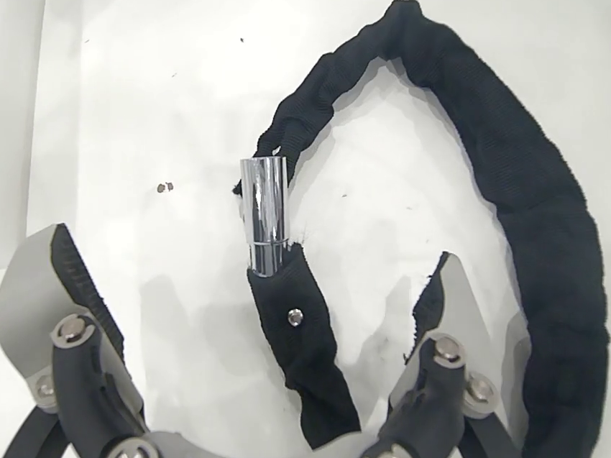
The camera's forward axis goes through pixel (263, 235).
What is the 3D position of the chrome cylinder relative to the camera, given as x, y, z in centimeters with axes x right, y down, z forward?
0.2, -0.9, 13.8
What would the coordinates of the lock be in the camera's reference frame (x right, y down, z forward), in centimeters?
11.3, -1.6, 13.4
